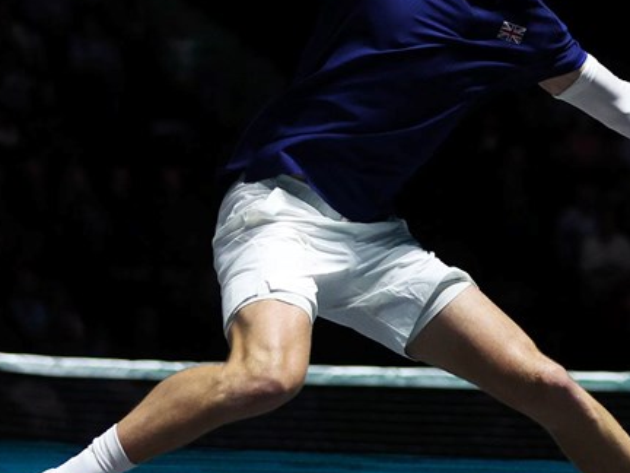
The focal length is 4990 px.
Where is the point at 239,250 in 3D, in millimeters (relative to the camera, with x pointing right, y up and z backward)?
(-161, -30, -10718)

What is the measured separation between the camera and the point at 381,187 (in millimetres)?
11049

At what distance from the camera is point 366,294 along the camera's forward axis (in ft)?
36.1

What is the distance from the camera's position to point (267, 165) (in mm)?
10869

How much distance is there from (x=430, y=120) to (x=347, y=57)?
0.26 m

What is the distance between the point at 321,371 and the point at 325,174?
6.88 m

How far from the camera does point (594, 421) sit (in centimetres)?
1120

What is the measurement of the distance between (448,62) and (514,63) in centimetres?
26

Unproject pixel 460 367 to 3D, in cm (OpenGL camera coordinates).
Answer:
(32, -29, -1110)

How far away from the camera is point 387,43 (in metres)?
10.9

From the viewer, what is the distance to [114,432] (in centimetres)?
1046

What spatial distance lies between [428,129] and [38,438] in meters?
6.74

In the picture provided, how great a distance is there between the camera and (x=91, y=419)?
58.9 ft

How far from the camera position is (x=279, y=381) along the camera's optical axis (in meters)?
10.2

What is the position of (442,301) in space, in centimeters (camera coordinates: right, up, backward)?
(28, -14, -1100)

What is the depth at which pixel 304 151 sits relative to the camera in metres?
10.9
